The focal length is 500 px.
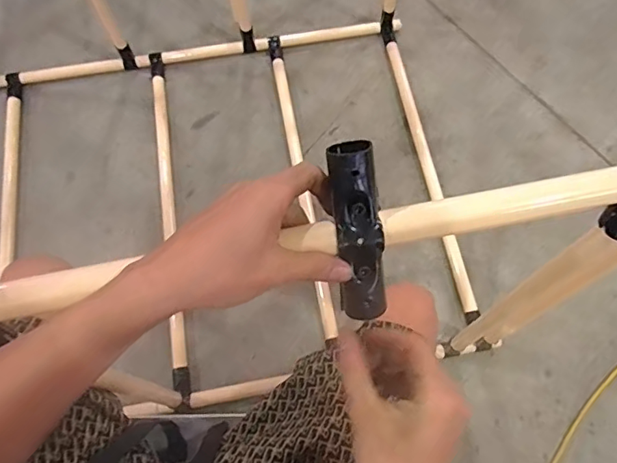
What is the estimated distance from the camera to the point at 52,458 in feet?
1.660

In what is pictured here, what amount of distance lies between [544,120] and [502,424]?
729 mm

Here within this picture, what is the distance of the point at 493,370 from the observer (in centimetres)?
99.0

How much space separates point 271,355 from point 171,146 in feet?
1.821

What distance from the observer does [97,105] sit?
1238 mm

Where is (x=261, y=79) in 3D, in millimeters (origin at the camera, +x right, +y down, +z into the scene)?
(-119, -384, 1264)

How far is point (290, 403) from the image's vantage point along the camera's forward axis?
576 mm

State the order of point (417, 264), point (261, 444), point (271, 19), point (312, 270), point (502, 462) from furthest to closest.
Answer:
1. point (271, 19)
2. point (417, 264)
3. point (502, 462)
4. point (261, 444)
5. point (312, 270)

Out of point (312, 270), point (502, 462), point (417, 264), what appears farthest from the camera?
point (417, 264)

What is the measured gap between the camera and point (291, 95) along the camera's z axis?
124.8cm

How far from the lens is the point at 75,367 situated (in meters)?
0.302

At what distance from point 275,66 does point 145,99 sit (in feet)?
1.083

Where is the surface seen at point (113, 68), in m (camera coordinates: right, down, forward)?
(-0.484, -0.405, 1.263)

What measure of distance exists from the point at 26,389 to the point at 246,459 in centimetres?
29.8

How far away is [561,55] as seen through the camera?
1.260 metres

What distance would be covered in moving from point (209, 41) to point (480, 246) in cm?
86.4

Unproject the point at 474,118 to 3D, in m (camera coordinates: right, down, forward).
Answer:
(0.416, -0.283, 1.233)

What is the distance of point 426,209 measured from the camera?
36.3 cm

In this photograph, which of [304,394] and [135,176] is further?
[135,176]

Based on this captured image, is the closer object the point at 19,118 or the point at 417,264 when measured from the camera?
the point at 417,264

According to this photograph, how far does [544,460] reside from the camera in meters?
0.925

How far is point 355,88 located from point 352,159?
0.982 meters

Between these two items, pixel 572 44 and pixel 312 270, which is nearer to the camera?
pixel 312 270
